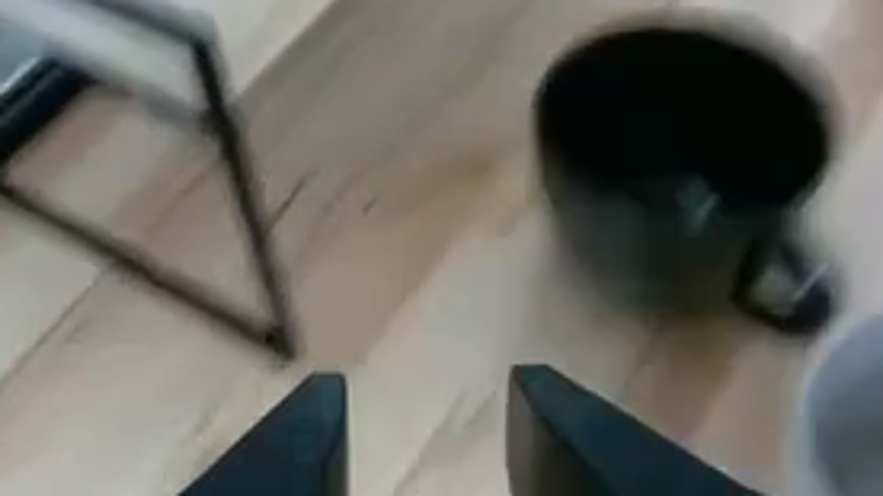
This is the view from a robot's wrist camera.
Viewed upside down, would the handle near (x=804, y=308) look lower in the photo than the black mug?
No.
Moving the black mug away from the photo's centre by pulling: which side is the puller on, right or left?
Right.
